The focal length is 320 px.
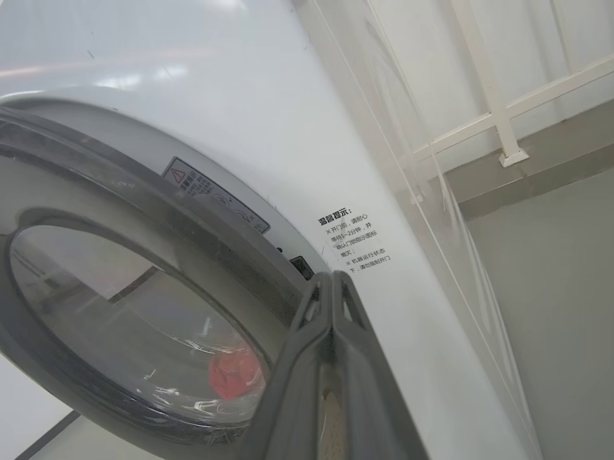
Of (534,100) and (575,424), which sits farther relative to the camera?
(534,100)

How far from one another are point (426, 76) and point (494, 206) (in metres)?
0.476

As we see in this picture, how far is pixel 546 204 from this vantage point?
2.784 ft

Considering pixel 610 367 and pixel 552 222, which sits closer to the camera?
pixel 610 367

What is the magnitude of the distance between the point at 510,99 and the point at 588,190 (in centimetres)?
40.0

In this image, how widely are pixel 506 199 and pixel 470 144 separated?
0.282 metres

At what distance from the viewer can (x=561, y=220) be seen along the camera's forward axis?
765 millimetres

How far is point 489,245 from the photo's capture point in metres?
0.844

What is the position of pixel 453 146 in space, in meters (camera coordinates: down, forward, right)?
(-0.303, 1.136, 0.530)

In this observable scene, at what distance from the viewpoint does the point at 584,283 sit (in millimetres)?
587

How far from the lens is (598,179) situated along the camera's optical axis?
2.634 feet

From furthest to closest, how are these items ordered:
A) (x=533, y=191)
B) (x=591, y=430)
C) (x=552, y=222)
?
(x=533, y=191) > (x=552, y=222) > (x=591, y=430)

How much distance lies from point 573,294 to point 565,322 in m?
0.072

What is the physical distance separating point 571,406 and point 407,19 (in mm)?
1076

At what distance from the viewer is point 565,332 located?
0.530 meters

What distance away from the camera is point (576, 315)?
543mm

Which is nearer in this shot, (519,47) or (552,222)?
(552,222)

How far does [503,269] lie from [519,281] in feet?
0.197

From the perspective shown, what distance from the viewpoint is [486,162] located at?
43.14 inches

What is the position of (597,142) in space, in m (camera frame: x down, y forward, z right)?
(-0.243, 0.823, 0.800)

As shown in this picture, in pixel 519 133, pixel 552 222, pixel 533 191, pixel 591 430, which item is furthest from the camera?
pixel 519 133

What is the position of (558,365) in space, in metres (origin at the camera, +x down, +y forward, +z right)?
(0.231, 0.492, 0.432)

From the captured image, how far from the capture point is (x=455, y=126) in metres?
1.083
